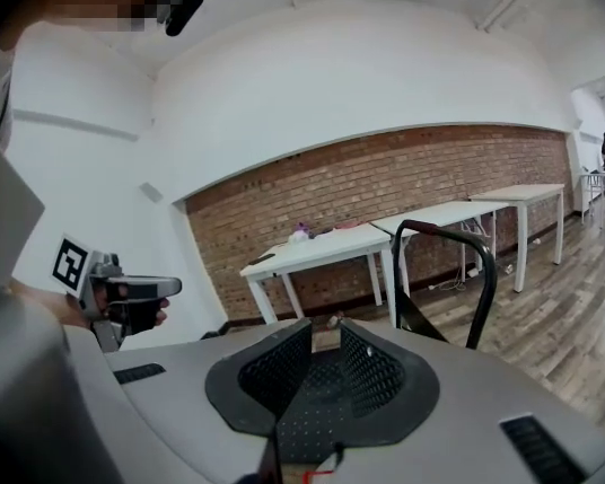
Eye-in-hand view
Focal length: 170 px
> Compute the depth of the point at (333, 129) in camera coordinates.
about 1.07 metres
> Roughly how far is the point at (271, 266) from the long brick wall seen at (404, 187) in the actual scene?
about 1.16 metres
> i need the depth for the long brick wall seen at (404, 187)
about 1.18 metres
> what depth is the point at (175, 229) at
about 1.41 metres
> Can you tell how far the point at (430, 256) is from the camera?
about 1.26 metres
